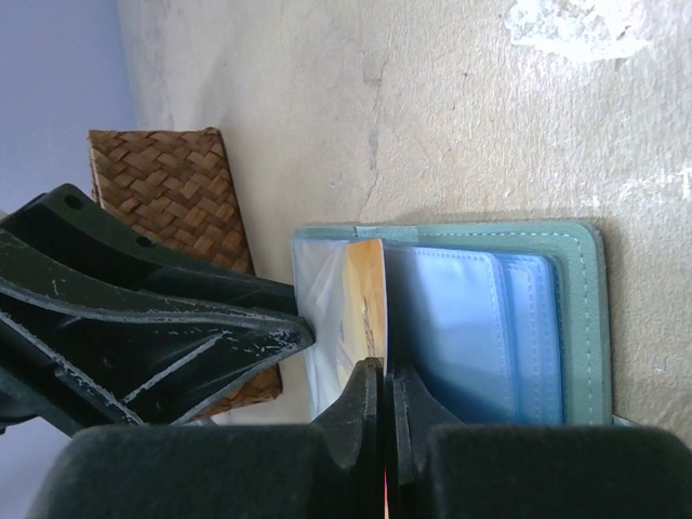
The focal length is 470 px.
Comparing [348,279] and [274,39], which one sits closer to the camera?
[348,279]

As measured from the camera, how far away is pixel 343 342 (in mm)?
179

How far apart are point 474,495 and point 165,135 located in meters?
0.32

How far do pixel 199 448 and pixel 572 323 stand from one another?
85 millimetres

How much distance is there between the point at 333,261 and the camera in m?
0.18

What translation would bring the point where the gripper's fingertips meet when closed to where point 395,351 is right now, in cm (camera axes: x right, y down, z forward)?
(0.3, -0.7, 0.7)

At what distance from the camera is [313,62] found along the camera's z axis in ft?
0.64

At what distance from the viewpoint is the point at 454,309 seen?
0.12 metres

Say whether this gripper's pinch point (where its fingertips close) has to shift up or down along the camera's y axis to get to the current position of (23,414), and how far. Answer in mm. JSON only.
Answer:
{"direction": "down", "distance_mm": 30}

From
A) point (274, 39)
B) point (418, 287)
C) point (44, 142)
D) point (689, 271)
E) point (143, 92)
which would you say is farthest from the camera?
point (44, 142)

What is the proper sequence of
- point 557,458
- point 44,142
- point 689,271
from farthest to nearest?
1. point 44,142
2. point 689,271
3. point 557,458

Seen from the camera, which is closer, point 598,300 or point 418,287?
point 598,300

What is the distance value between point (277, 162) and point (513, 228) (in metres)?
0.16

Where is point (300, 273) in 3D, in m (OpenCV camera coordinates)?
(-0.020, 0.006, 0.213)

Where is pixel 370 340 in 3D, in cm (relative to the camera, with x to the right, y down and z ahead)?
(0.8, 2.7, 15.4)

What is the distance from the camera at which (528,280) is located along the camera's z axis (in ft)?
0.33

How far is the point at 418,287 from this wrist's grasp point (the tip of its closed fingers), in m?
0.03

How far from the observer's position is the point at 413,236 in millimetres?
147

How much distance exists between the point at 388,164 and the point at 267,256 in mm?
146

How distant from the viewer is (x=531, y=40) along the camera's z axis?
0.327 feet

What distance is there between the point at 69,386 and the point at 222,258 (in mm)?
128

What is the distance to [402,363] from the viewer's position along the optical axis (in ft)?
0.46

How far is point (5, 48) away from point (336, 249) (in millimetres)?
763

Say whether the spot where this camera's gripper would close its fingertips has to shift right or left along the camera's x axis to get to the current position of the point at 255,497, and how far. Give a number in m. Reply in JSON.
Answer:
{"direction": "left", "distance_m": 0.019}

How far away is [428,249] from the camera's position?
0.13 meters

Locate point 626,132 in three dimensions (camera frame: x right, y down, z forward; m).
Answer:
(0.053, -0.024, 0.084)

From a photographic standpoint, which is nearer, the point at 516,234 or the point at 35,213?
the point at 516,234
